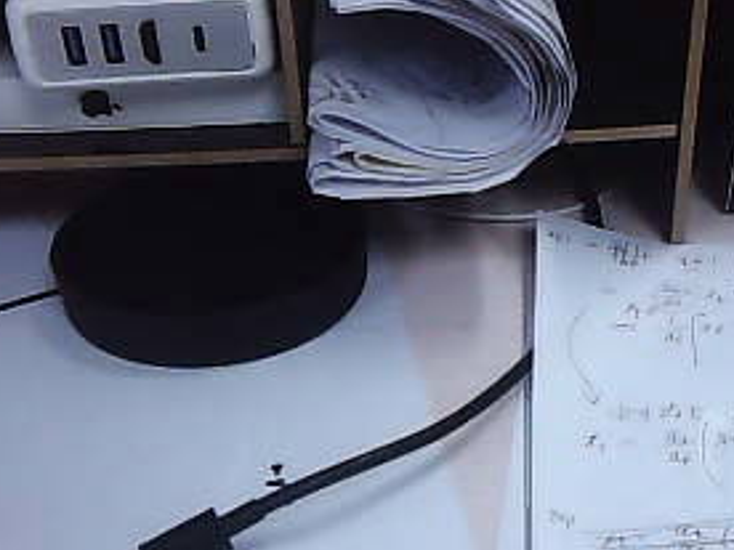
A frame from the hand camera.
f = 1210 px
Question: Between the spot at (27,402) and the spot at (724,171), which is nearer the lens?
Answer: The spot at (27,402).

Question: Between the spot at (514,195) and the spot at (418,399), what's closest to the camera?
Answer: The spot at (418,399).

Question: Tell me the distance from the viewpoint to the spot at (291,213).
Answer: ~40.8 cm.

